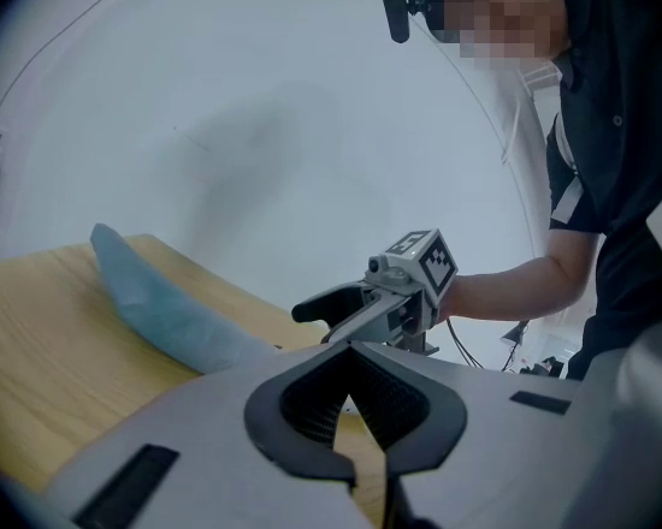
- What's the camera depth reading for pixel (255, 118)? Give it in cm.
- 36.9 cm
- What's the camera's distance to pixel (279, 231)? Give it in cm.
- 46.2 cm
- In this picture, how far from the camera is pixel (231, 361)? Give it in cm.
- 16.2 cm
